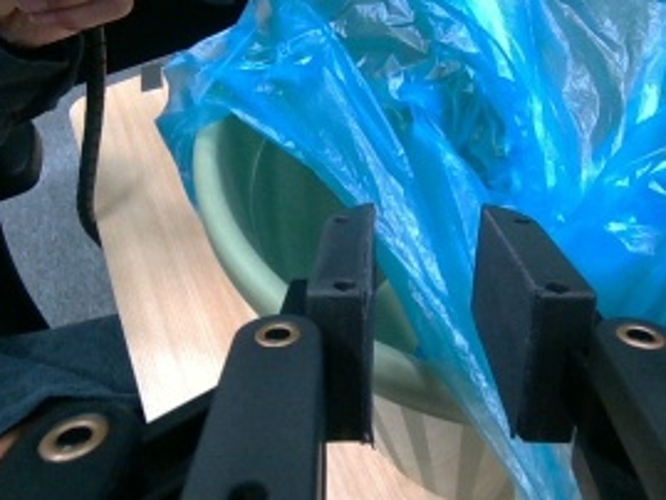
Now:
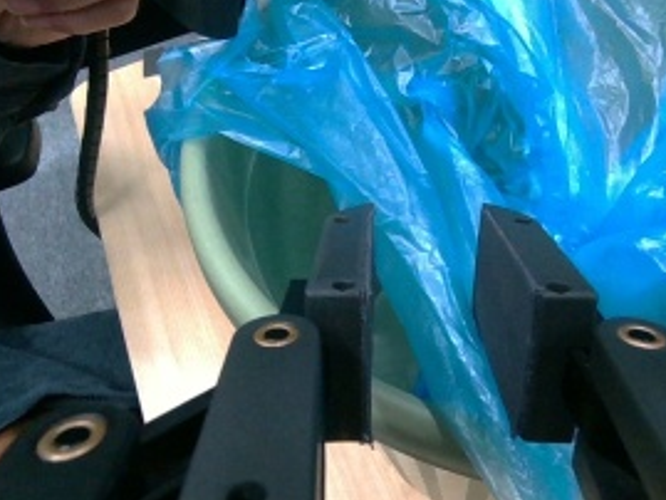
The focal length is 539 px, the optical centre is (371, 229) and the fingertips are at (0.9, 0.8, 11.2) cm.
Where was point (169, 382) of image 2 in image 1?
[169, 380]
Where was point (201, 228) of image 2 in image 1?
[215, 217]
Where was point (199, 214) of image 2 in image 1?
[212, 204]
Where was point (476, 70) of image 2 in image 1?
[460, 75]
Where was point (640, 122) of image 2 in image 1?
[609, 122]
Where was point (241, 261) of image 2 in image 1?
[250, 244]
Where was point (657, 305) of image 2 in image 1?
[622, 280]
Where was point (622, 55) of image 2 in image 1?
[593, 63]
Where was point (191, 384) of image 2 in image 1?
[191, 383]
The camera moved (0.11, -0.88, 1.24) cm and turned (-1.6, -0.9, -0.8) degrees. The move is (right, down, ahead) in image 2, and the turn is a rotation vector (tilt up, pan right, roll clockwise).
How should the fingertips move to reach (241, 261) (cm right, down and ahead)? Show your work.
Same point in image 1: (250, 244)
Lens distortion: small
With the camera's turn undone = (250, 244) rotated by (1.6, 0.9, 0.8) degrees = (259, 227)
Disparity in y = 227 - 261 = -34 px
Pixels from centre = 227 - 229 = -2 px
Depth = (focal length * move down - pixels from centre * move ahead) / disparity = (539 * (-0.88) - (-2) * 1.24) / (-34) = (-474.32 - (-2.48)) / (-34) = -471.84 / (-34) = 13.9 cm
Right of the camera = (x - centre x) * depth / focal length = (241 - 371) * 13.9 / 539 = -3.4 cm
Down from the camera = (y - centre y) * depth / focal length = (261 - 229) * 13.9 / 539 = 0.8 cm
From the fingertips = (right, down, depth) - fingertips = (-3.4, 0.8, 13.9) - (0.9, 0.8, 11.2) = (-4.3, 0.0, 2.7) cm
Would the fingertips close on that exact spot? no
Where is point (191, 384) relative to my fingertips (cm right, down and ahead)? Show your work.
Same point in image 1: (191, 383)
Lens distortion: small
With the camera's turn undone = (191, 383) rotated by (1.6, 0.9, 0.8) degrees = (200, 364)
Disparity in y = 364 - 384 = -20 px
Pixels from centre = 364 - 229 = 135 px
Depth = (focal length * move down - pixels from centre * move ahead) / disparity = (539 * (-0.88) - 135 * 1.24) / (-20) = (-474.32 - 167.4) / (-20) = -641.72 / (-20) = 32.1 cm
Right of the camera = (x - centre x) * depth / focal length = (191 - 371) * 32.1 / 539 = -10.7 cm
Down from the camera = (y - centre y) * depth / focal length = (384 - 229) * 32.1 / 539 = 9.2 cm
From the fingertips = (right, down, depth) - fingertips = (-10.7, 9.2, 32.1) - (0.9, 0.8, 11.2) = (-11.6, 8.4, 20.9) cm
Would the fingertips close on that exact spot? no
